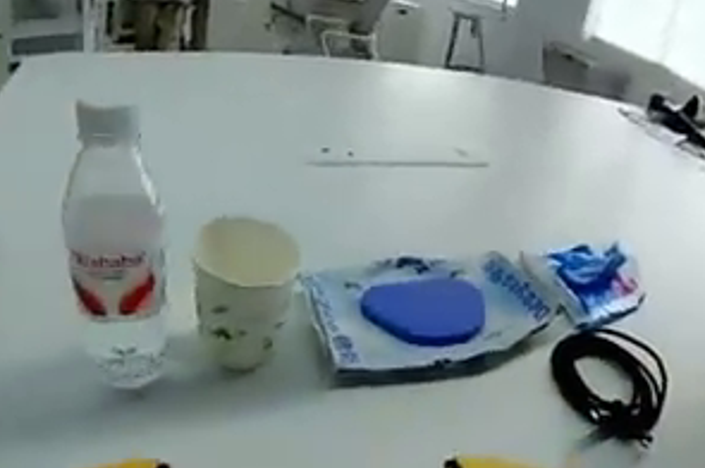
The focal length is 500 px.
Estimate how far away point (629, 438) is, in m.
0.302
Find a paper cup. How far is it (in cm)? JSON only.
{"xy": [244, 290], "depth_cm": 27.4}
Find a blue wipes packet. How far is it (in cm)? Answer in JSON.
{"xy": [581, 278], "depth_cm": 44.8}
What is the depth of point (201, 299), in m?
0.297
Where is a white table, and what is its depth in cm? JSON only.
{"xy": [319, 115], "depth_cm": 78.1}
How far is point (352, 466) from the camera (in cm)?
27.2
